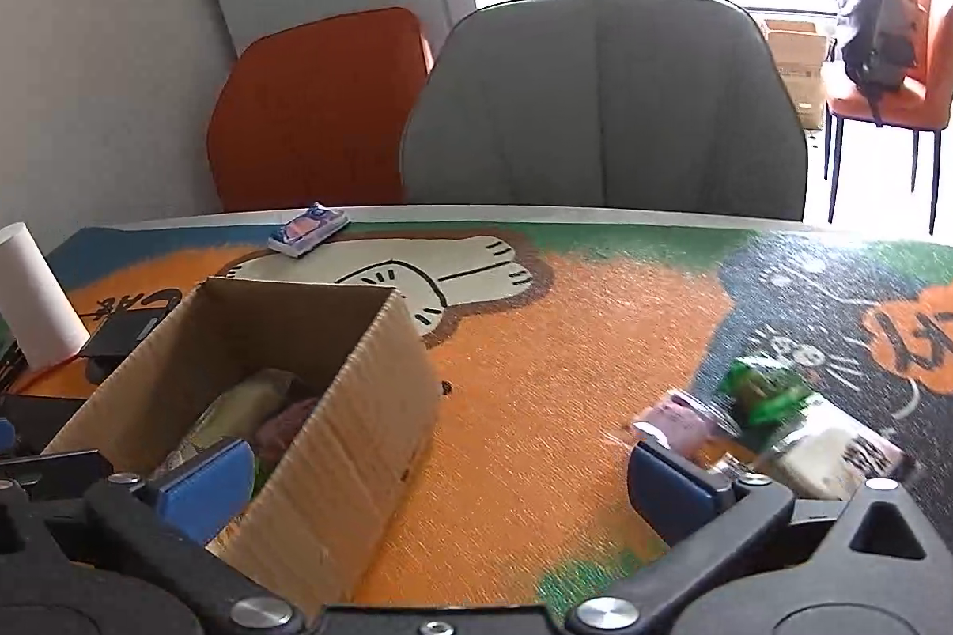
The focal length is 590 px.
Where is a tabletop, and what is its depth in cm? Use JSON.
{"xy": [561, 334], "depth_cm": 39.5}
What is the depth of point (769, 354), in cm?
33.2
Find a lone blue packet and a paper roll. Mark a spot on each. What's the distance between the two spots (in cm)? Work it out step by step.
Lone blue packet: pixel (308, 230), depth: about 57.1 cm
Paper roll: pixel (24, 294), depth: about 46.2 cm
Gap in the image plane: about 27.4 cm
Depth gap = 57.1 - 46.2 = 10.9 cm
Total distance = sqrt(gap in the image plane^2 + depth gap^2) = sqrt(27.4^2 + 10.9^2) = 29.5 cm
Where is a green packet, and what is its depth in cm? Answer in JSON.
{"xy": [763, 385], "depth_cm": 27.8}
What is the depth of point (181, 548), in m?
0.069
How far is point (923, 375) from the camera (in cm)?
28.0
